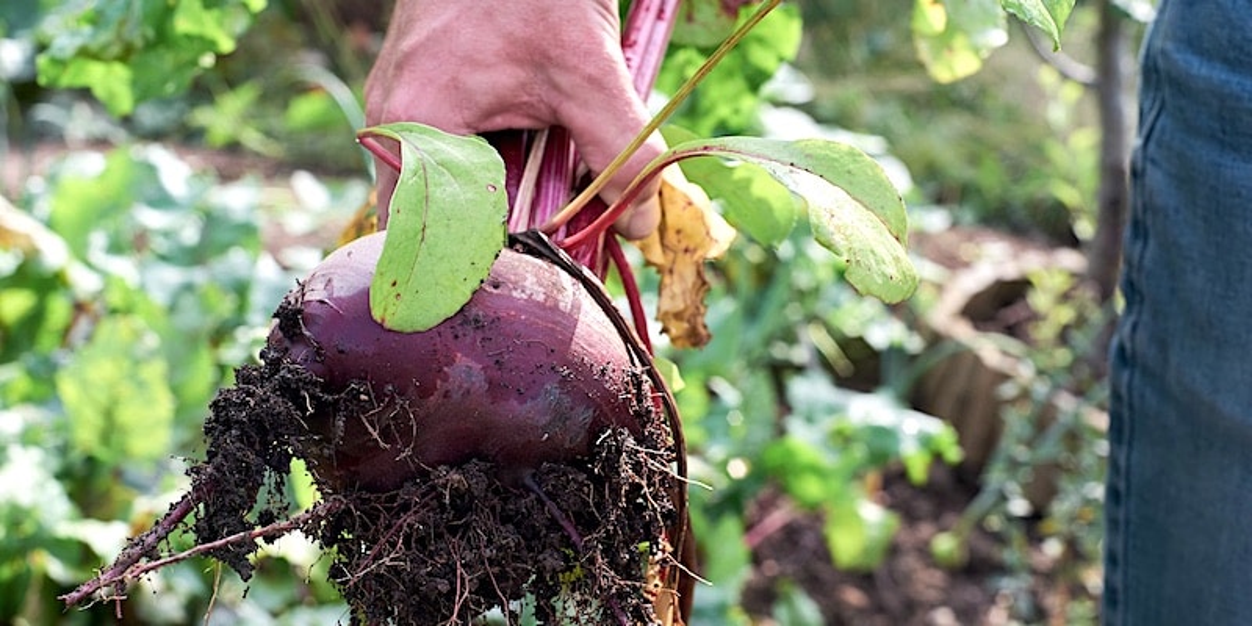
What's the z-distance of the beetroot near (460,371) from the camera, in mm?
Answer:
Approx. 653 millimetres.
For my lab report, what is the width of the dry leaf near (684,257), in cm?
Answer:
Approx. 3.3 centimetres.
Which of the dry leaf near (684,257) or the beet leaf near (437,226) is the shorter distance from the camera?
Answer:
The beet leaf.
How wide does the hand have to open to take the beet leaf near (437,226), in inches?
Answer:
Approx. 1.5 inches.
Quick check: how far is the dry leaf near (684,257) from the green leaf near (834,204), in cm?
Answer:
Approx. 15.5 centimetres.
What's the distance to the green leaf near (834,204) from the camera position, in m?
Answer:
Approx. 0.647 metres.
